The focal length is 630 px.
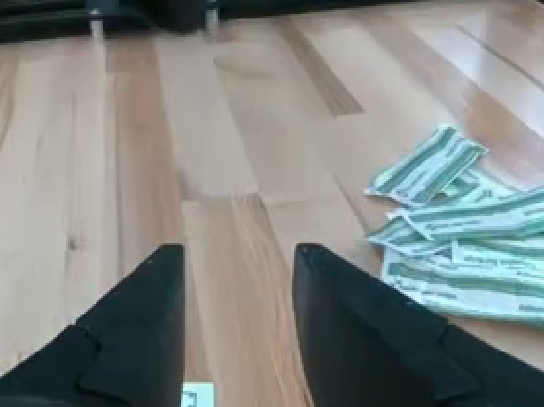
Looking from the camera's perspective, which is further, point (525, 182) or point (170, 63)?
point (170, 63)

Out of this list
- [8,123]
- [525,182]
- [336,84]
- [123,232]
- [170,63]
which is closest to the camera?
[123,232]

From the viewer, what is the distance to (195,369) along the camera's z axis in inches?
9.78

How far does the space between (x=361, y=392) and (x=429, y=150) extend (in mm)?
315

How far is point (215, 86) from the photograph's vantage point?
18.31 inches

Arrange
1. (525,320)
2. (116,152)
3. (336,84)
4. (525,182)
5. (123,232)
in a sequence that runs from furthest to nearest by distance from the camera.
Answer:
(336,84) → (116,152) → (525,182) → (123,232) → (525,320)

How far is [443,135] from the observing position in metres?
0.39

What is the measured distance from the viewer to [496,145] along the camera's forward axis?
1.285ft

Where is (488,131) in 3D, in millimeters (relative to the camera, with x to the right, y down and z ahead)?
(130, -45, 405)

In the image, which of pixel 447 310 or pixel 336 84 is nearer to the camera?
pixel 447 310

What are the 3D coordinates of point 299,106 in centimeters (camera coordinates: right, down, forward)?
(1.7, -6.7, 43.6)

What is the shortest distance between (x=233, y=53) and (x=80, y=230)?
252 mm

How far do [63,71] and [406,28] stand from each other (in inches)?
11.63

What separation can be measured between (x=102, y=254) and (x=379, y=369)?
9.82 inches

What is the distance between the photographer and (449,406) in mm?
61

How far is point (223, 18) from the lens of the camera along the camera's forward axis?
1.924 feet

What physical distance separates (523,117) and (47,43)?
15.47 inches

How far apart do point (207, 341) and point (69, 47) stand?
371 millimetres

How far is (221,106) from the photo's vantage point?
437 mm

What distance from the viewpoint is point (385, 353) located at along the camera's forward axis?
7.3 centimetres

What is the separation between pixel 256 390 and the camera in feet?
0.79

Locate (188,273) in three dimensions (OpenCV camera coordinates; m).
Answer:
(-0.040, 0.033, 0.295)
